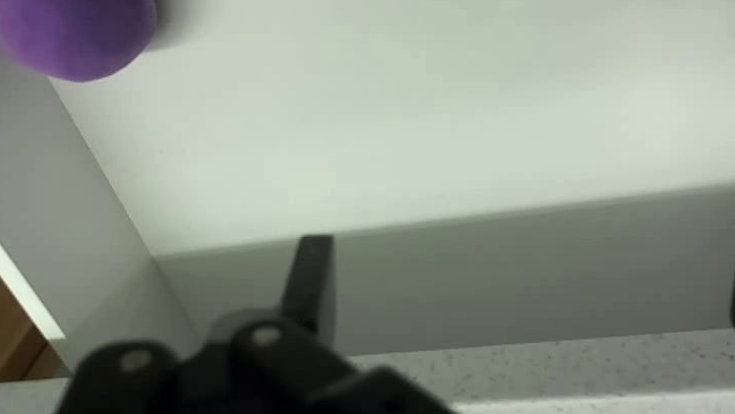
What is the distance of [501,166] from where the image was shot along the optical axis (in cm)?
40.9

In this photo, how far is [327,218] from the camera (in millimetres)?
452

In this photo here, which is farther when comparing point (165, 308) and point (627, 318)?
point (165, 308)

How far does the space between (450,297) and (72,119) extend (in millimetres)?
249

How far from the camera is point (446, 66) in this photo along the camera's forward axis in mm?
378

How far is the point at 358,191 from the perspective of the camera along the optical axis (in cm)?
43.7

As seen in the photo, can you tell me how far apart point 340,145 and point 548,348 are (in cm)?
17.5

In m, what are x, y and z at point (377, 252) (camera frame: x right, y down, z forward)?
(0.007, 0.028, 0.464)

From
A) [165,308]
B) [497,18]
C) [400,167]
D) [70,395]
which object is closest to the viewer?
[70,395]

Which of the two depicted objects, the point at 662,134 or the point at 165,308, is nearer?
the point at 662,134

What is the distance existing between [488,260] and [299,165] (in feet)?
0.415

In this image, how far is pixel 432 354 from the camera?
311 mm

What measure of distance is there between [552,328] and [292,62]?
0.223 metres

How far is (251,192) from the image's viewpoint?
1.479ft

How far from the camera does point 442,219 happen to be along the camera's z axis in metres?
0.442

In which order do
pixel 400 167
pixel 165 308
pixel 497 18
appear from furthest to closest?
1. pixel 165 308
2. pixel 400 167
3. pixel 497 18

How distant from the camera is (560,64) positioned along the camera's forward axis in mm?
366

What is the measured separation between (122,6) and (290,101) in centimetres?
10.2

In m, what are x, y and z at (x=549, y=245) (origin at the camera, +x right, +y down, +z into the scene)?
(0.106, 0.022, 0.434)

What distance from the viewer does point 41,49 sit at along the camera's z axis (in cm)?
33.3

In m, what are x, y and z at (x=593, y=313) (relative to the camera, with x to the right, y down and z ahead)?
(0.135, 0.064, 0.447)

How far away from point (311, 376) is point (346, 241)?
1.170ft

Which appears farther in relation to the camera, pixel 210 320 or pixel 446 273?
pixel 210 320
